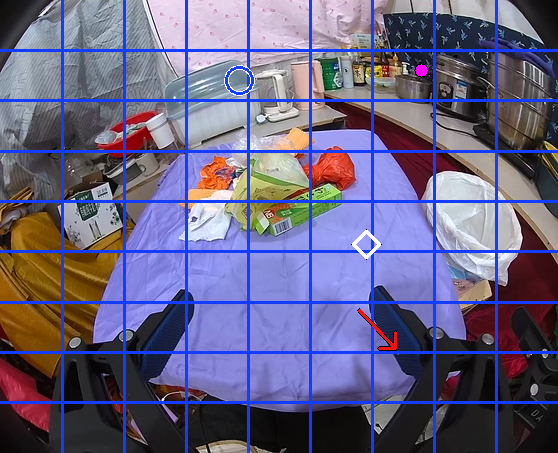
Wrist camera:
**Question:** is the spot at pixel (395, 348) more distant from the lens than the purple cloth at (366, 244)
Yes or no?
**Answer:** No.

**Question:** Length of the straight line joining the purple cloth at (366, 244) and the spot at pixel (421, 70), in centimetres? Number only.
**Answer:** 127.0

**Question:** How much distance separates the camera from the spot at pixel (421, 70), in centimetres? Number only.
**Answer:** 80.1

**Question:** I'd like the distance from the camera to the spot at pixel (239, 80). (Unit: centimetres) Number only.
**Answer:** 73.4

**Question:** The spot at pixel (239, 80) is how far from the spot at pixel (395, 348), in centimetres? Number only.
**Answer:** 96.2

